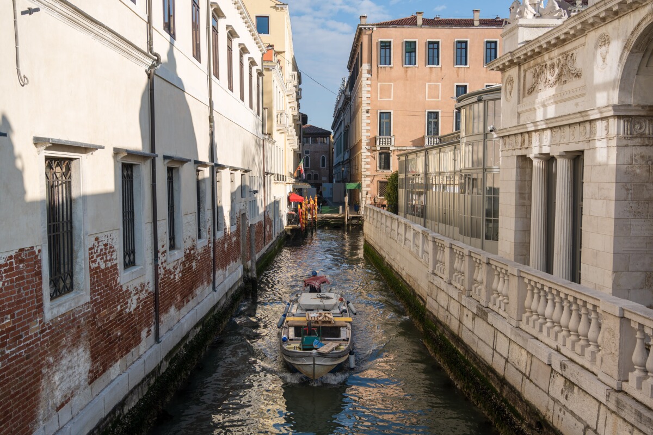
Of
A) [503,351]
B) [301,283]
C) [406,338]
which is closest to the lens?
[503,351]

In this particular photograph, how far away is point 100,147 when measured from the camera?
6.54 meters

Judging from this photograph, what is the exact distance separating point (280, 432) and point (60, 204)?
4.56 metres

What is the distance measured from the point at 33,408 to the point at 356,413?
5166 mm

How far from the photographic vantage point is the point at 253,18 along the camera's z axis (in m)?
38.0

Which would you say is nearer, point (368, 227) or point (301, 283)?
point (301, 283)

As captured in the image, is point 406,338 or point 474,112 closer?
point 406,338

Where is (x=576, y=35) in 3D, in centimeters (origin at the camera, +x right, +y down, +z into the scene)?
(389, -283, 863)

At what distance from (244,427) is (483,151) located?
1082 centimetres

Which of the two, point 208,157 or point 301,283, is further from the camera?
point 301,283

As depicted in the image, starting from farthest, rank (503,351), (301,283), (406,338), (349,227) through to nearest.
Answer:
1. (349,227)
2. (301,283)
3. (406,338)
4. (503,351)

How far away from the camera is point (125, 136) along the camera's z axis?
25.1ft

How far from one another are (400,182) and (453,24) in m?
17.0

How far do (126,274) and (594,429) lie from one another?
5.94 metres

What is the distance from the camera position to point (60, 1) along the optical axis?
18.4 ft

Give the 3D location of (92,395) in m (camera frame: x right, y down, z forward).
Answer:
(-2.70, 2.06, 6.41)

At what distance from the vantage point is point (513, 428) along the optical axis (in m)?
7.28

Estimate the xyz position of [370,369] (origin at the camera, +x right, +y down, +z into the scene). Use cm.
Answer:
(86, 300, 1094)

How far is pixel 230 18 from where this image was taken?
1614 cm

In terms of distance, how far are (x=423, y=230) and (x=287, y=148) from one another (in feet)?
88.7

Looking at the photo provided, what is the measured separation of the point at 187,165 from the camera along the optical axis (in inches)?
443

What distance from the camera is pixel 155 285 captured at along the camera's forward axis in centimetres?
886

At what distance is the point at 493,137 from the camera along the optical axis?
1535 centimetres
